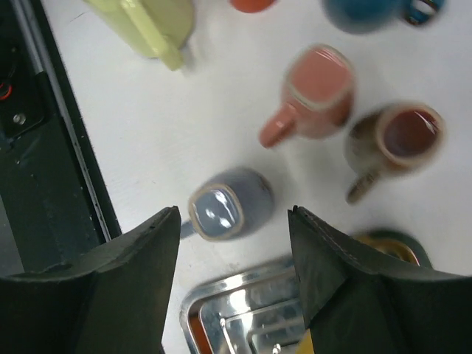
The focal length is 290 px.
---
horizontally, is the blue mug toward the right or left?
Right.

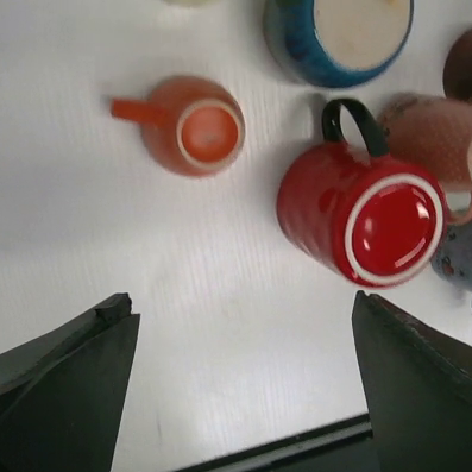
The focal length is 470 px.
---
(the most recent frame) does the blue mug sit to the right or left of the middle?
Right.

